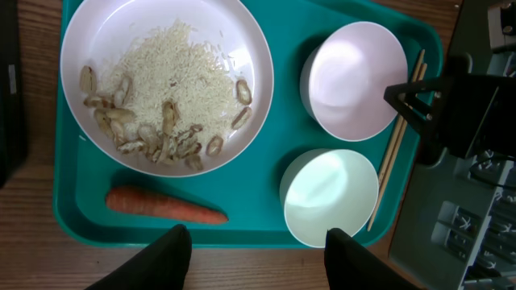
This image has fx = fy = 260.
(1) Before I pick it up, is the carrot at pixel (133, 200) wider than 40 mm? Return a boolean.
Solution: False
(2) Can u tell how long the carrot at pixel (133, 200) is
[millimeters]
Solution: Around 116 mm
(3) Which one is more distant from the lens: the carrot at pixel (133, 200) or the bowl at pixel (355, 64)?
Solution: The bowl
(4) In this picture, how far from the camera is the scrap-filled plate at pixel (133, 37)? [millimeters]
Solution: Around 233 mm
